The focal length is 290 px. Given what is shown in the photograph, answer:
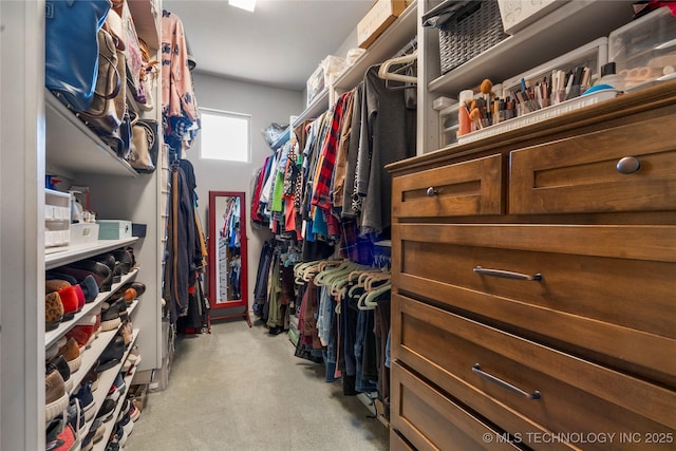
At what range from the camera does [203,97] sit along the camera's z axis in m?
3.23

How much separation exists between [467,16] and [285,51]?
2114mm

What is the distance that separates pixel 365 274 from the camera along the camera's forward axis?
1537 mm

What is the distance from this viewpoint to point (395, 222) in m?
1.02

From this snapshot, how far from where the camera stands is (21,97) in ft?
1.84

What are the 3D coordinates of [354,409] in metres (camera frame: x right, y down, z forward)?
(0.10, 1.09, 1.75)

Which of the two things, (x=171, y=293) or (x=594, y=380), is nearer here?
(x=594, y=380)

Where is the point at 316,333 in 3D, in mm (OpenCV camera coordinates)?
(-149, 742, 2027)

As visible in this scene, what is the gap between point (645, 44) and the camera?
72 centimetres

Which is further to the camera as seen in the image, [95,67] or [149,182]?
[149,182]

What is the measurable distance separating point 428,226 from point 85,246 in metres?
1.18

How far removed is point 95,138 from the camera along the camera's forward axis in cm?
93

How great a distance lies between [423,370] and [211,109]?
3.38 m

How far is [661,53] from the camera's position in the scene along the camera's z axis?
68 centimetres

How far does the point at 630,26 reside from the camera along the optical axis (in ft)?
2.39

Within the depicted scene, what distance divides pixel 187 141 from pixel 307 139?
1.09 metres

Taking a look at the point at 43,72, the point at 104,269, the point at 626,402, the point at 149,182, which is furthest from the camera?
the point at 149,182

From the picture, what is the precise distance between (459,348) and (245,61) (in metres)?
3.18

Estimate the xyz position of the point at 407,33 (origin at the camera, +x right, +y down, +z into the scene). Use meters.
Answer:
(0.34, -0.95, 1.45)

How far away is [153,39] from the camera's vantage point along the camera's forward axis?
5.49 ft

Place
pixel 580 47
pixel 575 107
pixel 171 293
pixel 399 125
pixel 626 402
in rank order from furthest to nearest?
1. pixel 171 293
2. pixel 399 125
3. pixel 580 47
4. pixel 575 107
5. pixel 626 402

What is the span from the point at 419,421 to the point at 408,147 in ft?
3.62

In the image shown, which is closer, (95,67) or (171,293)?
(95,67)
